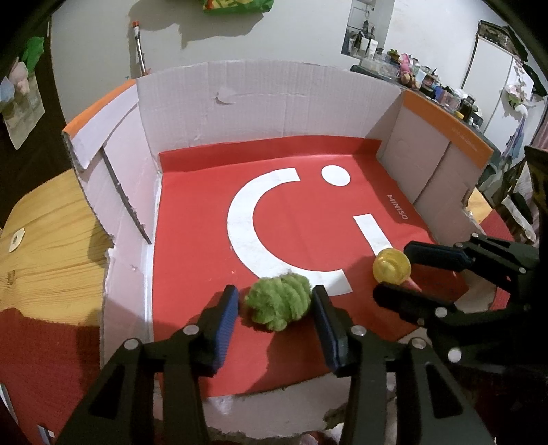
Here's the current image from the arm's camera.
distance camera the cardboard box at (260, 102)
Reply in plain English.
Answer: Depth: 16.5 centimetres.
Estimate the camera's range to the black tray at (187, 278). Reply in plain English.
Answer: I don't see a black tray.
How far away from the viewer does pixel (293, 239) sit? Reply in plain English.
Answer: The depth is 16.1 centimetres.
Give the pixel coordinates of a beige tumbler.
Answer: There isn't a beige tumbler in this view.
Give the depth of pixel (99, 299) relative to the camera. Reply in plain English.
Answer: Maybe 11.9 centimetres.
